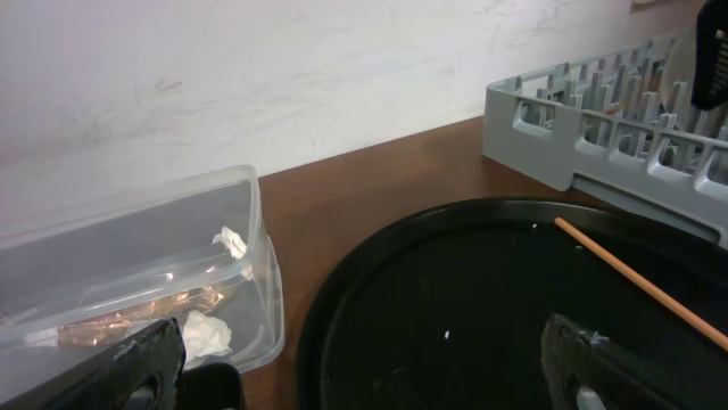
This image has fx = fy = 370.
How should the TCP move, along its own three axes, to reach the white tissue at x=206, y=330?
left by 4.9 inches; down by 5.6 inches; forward by 5.7 inches
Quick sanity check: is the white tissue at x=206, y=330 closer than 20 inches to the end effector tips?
yes
